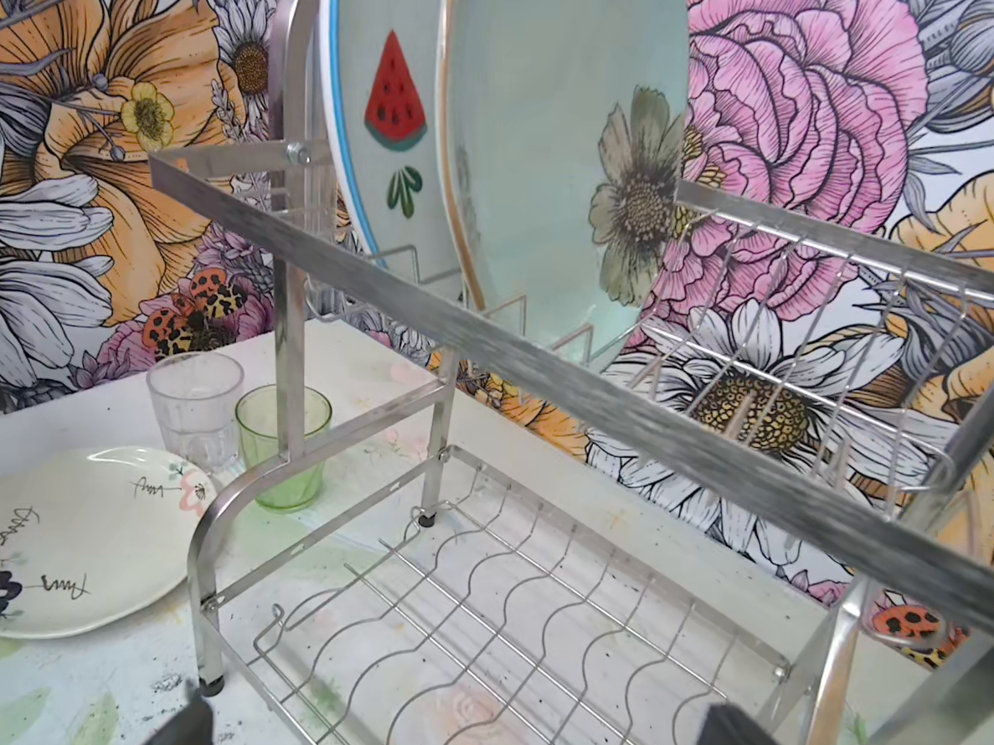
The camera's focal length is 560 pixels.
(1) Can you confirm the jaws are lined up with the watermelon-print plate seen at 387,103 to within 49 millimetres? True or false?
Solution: false
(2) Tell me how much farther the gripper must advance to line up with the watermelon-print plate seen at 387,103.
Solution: about 165 millimetres
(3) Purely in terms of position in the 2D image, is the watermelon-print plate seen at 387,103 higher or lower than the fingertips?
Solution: higher
